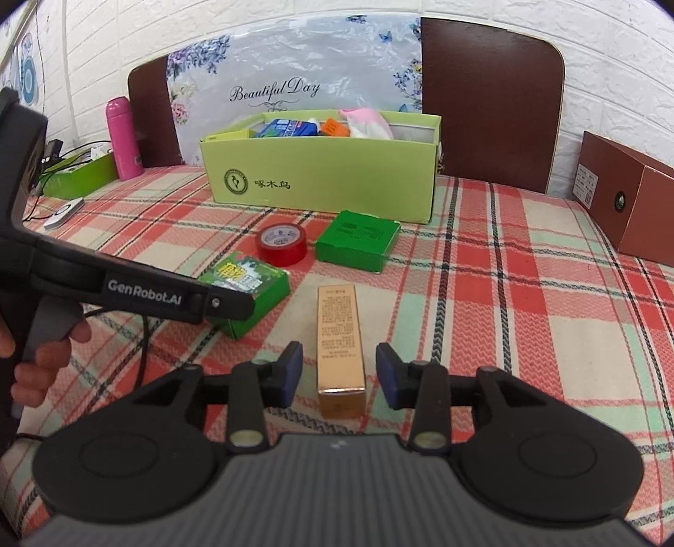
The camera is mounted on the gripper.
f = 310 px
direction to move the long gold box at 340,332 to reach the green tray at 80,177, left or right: left
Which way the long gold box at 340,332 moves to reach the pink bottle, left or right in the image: left.
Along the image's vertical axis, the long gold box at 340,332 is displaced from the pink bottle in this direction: down.
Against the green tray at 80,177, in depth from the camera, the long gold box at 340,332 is closer.
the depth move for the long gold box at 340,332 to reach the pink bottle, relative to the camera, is farther
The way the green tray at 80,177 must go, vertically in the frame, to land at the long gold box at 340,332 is down.
